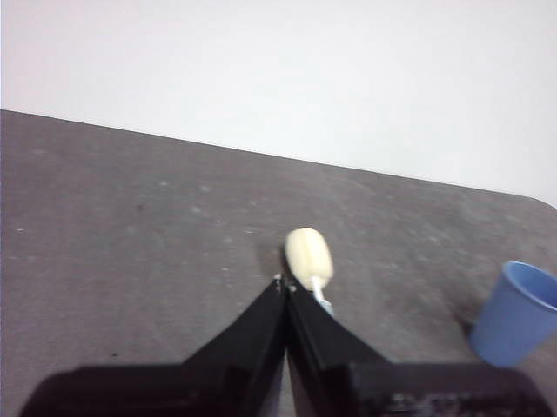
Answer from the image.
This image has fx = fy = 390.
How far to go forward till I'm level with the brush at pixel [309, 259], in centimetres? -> The axial distance from the jaws to the brush at pixel [309, 259] is 31.4 cm.
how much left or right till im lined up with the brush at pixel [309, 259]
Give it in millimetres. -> To line the gripper up with the brush at pixel [309, 259], it needs to move 30 mm to the right.
